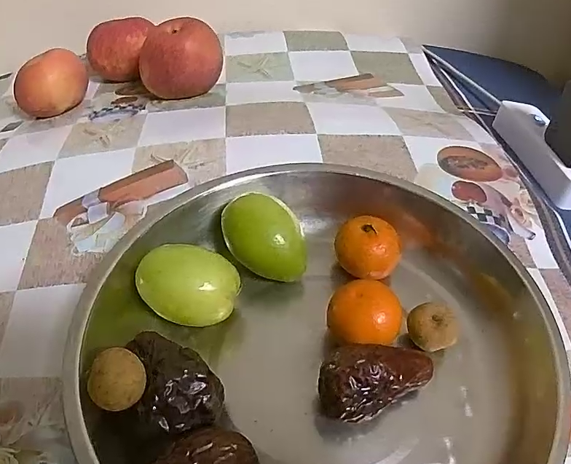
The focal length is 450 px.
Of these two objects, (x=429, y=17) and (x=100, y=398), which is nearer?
(x=100, y=398)

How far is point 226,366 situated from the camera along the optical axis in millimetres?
205

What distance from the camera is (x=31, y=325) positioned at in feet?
0.71

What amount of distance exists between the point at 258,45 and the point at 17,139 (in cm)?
26.7

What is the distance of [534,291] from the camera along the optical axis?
0.675ft

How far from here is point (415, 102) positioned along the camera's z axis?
1.318 ft

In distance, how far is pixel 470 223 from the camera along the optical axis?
9.40 inches

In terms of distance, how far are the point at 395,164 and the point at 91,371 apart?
0.24 meters

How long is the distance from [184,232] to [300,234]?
0.06 meters

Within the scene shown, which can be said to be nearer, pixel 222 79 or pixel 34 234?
pixel 34 234

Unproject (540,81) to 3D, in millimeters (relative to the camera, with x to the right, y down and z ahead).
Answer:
(339, -223, 510)

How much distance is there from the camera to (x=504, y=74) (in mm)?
494

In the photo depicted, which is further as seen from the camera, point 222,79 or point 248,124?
point 222,79

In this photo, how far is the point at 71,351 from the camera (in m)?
0.17

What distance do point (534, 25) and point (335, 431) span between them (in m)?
0.59

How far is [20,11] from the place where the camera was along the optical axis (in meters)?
0.43

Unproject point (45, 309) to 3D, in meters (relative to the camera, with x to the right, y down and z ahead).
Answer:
(-0.136, 0.039, 0.226)

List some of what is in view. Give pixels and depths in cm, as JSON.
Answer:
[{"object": "metal tray", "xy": [515, 430], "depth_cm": 17.7}]
